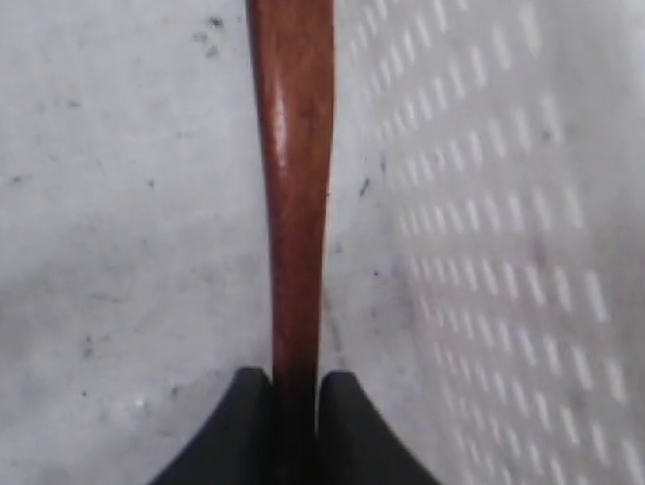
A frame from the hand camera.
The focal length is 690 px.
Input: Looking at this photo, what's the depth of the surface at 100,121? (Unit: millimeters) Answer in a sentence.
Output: The surface at 100,121 is at a depth of 152 millimeters.
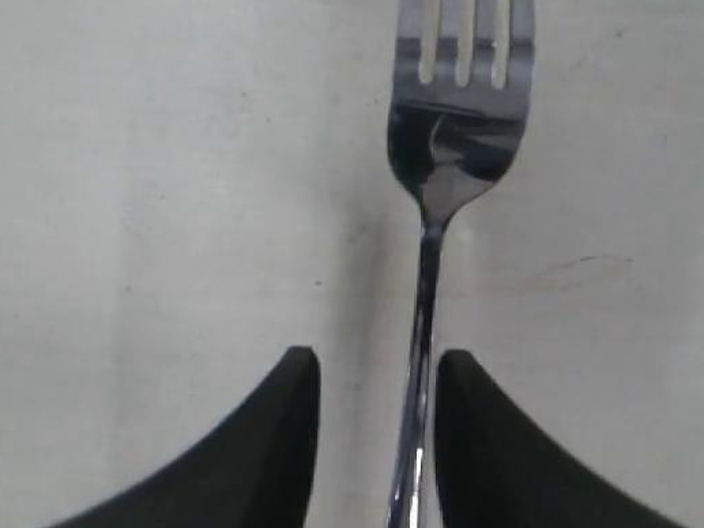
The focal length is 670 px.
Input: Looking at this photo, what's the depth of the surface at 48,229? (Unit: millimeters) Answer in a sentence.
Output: The surface at 48,229 is at a depth of 147 millimeters.
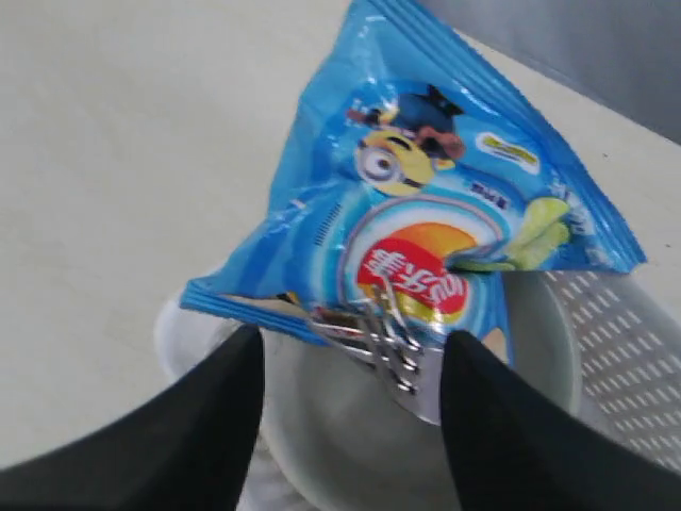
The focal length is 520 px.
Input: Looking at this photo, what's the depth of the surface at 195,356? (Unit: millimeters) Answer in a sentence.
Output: The surface at 195,356 is at a depth of 192 millimeters.
